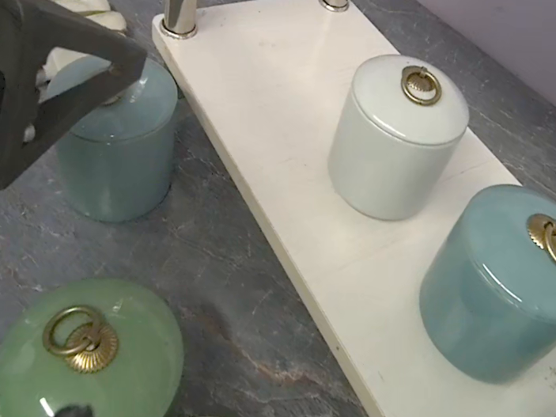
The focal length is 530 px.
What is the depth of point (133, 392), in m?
0.23
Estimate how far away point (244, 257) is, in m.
0.39
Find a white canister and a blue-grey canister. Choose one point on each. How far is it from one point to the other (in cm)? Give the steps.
White canister: pixel (401, 126), depth ~ 30.6 cm
Blue-grey canister: pixel (512, 285), depth ~ 25.1 cm
Difference across the image ~ 8.3 cm
Depth difference = 30.6 - 25.1 = 5.5 cm
Distance = sqrt(difference across the image**2 + depth difference**2) = sqrt(8.3**2 + 5.5**2) = 10.0 cm
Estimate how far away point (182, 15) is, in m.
0.39
